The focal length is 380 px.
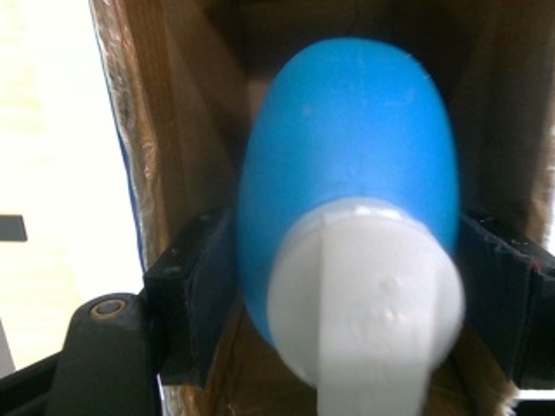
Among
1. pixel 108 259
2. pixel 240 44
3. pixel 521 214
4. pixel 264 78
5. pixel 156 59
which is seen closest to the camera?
pixel 521 214

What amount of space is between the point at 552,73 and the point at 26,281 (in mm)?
365

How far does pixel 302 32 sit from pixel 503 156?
0.170 meters

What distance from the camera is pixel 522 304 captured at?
0.067 meters

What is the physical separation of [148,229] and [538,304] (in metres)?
0.077

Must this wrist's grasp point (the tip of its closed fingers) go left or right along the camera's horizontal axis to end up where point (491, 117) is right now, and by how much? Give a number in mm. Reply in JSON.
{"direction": "right", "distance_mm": 43}

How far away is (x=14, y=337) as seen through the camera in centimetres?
33.5

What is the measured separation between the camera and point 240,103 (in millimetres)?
211

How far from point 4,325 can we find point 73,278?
8.4 centimetres

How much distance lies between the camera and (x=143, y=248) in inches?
3.18

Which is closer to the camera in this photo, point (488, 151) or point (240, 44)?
point (488, 151)

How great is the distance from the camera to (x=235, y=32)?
0.206 meters

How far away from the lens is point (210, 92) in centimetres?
14.9

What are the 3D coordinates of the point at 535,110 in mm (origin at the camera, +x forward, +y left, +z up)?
(83, -60, 23)

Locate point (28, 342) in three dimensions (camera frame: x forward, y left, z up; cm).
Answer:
(33.5, 21.1, -11.4)

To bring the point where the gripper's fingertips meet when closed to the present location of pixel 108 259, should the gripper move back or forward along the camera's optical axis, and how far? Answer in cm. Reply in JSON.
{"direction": "forward", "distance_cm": 18.3}

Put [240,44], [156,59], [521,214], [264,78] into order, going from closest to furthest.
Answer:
1. [521,214]
2. [156,59]
3. [240,44]
4. [264,78]

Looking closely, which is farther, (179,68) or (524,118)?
(179,68)

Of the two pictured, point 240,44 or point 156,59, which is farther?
point 240,44

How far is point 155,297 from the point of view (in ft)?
0.229

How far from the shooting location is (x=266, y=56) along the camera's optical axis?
0.237m

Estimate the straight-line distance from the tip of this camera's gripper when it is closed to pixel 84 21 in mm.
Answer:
230

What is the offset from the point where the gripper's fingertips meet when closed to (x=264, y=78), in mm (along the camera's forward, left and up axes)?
(129, 26, 90)

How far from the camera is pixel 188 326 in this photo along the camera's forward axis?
0.231 feet

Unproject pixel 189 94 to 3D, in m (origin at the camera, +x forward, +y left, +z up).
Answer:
(0.125, 0.028, 0.037)

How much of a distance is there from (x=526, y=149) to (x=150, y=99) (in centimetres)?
9.2

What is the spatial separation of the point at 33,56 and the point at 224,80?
0.165 m
